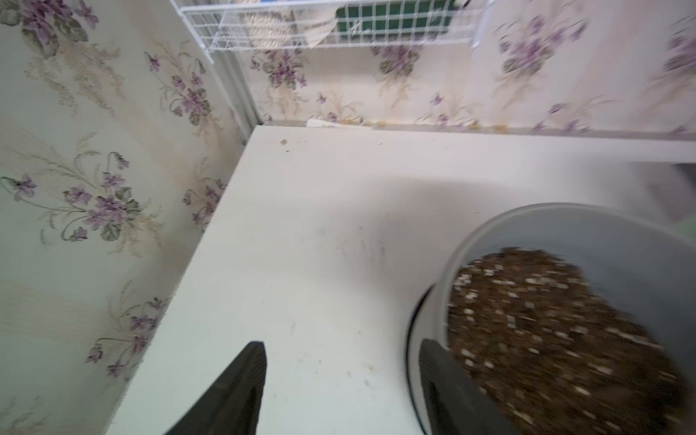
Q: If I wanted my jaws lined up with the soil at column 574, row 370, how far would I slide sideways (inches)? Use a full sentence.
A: Relative to the jaws, the side-to-side position of the soil at column 574, row 370 is 6.8 in right.
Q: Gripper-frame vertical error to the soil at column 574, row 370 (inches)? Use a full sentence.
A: In the gripper's frame, the soil at column 574, row 370 sits relative to its pointing line, up or down, at 3.6 in down.
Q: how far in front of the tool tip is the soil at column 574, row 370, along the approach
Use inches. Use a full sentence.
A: In the gripper's forward direction, the gap from the tips to the soil at column 574, row 370 measures 2.0 in.
